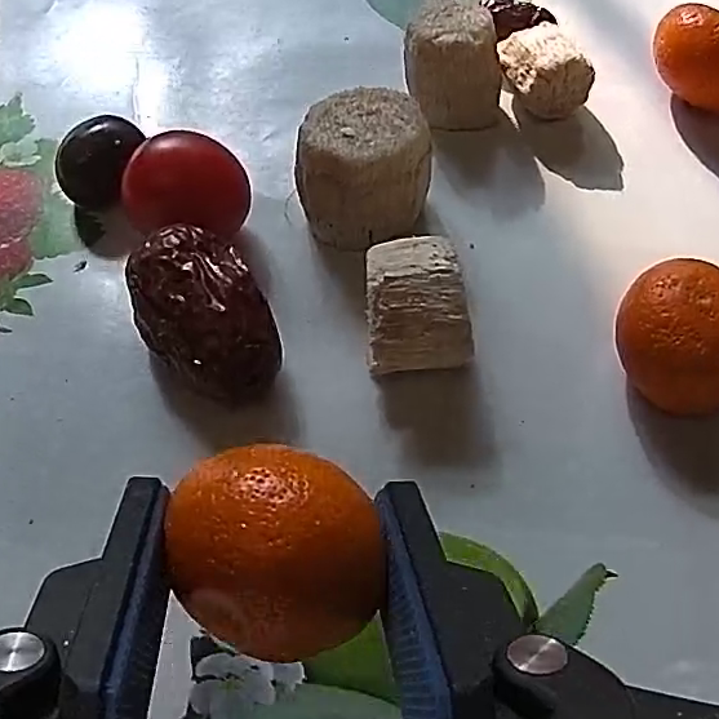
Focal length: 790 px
(1) Which way, left or right, should the wrinkled date @ column 200, row 309 be dragged across the image to reach the tangerine @ column 710, row 58?
1. right
2. left
Solution: 1.
(2) To reach the tangerine @ column 710, row 58, which way would the small orange @ column 273, row 542 need to slide across the image, right or left?
1. left
2. right
Solution: 2.
(3) Is the wrinkled date @ column 200, row 309 too wide for a 1.3 cm grip?
1. Yes
2. No
Solution: 1.
(4) Tell me whether the tangerine @ column 710, row 58 needs to go down or up in the image to reach the wrinkled date @ column 200, row 309.
1. up
2. down
Solution: 2.
(5) When the small orange @ column 273, row 542 is moved to the tangerine @ column 710, row 58, is the motion up or down in the image?
1. down
2. up
Solution: 2.
